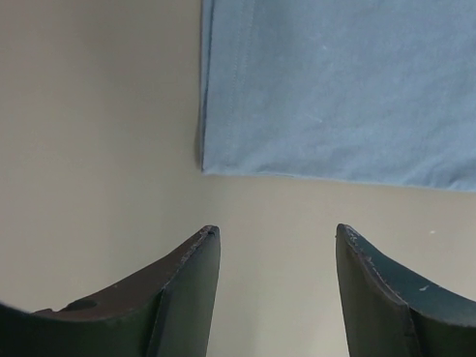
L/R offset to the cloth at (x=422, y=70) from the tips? 94 mm right
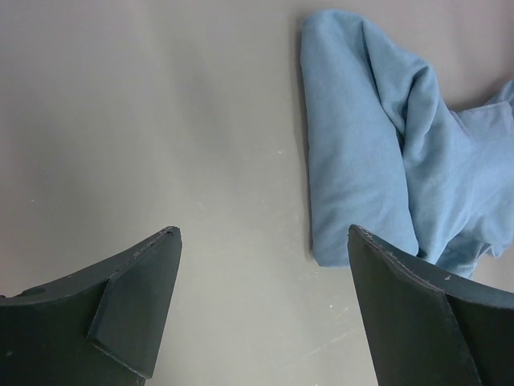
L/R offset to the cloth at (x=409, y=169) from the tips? 143 mm right
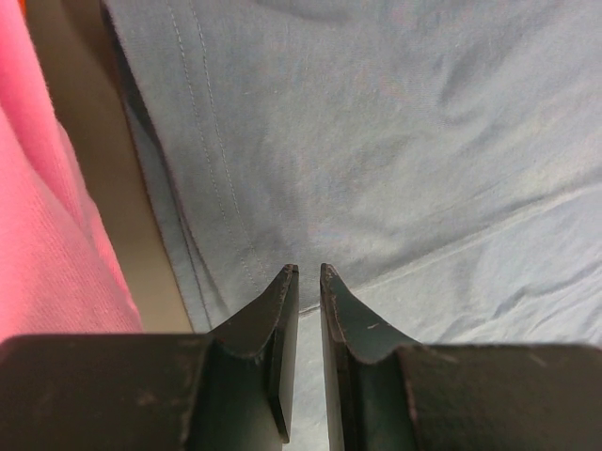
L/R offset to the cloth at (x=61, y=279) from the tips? 60 mm left
